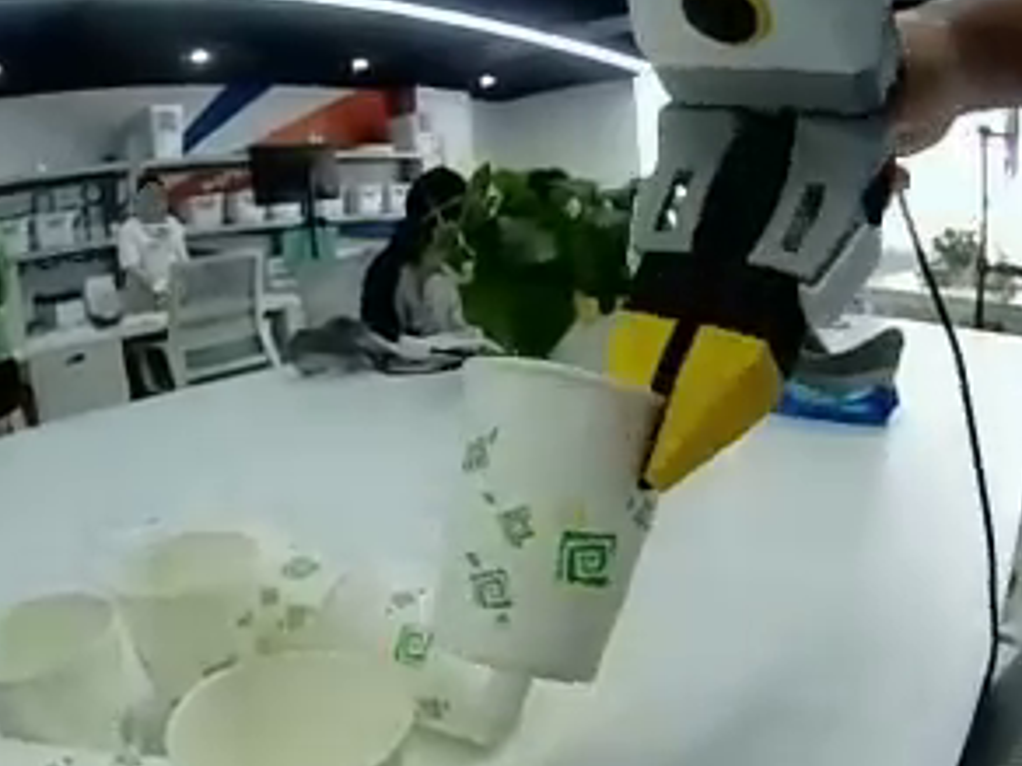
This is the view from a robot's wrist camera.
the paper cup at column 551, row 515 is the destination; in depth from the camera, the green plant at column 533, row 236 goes closer
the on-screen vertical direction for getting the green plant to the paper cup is down
